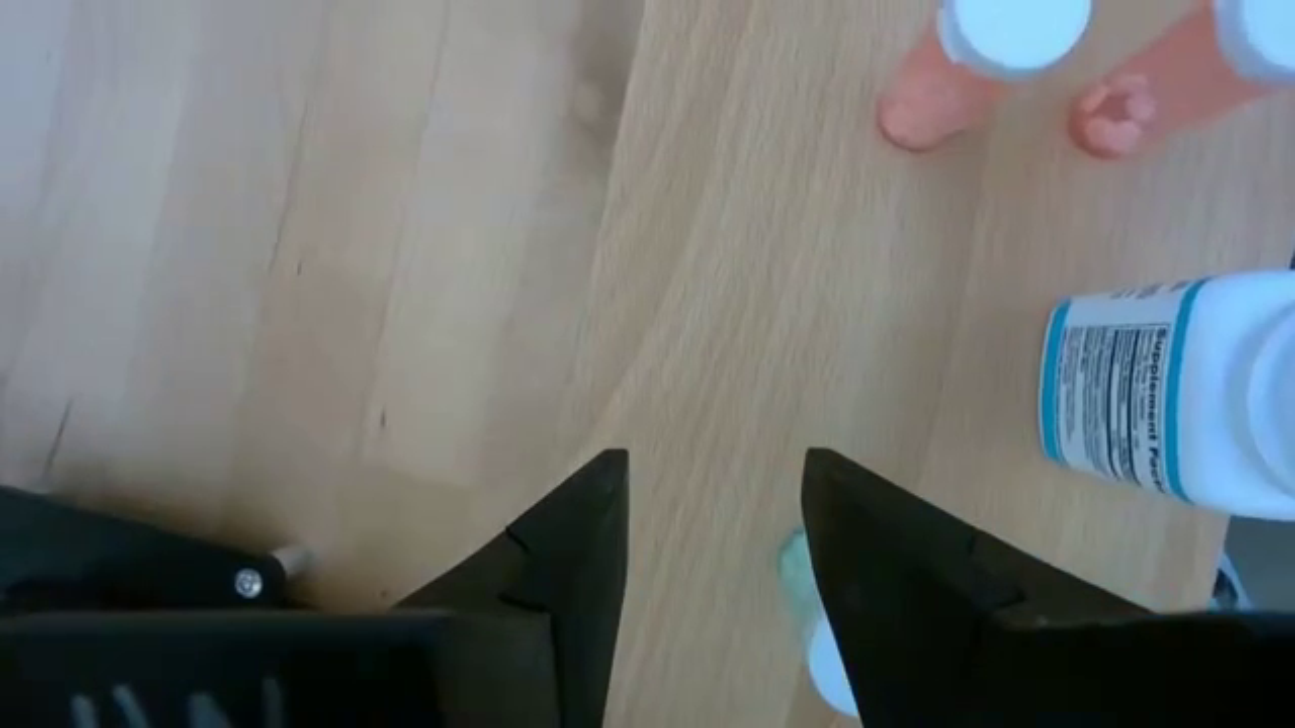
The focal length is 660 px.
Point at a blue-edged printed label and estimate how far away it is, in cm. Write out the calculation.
Location: (1117, 332)
Endpoints: (1110, 477), (1127, 290)
Size in the image = sqrt((1127 - 1110)^2 + (477 - 290)^2) = 188 px
Real size ≈ 4.6 cm
Depth = focal length * real size / size in the image = 660 * 4.6 / 188 = 16.1 cm
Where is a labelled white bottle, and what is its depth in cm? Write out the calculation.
Location: (1166, 377)
Endpoints: (1166, 286), (1166, 494)
Size in the image = 494 - 286 = 208 px
Real size ≈ 4.5 cm
Depth = focal length * real size / size in the image = 660 * 4.5 / 208 = 14.3 cm
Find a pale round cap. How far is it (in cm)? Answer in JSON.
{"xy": [1004, 37], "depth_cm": 12.8}
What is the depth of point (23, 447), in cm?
25.3
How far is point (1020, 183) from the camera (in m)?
0.188
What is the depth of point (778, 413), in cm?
19.3
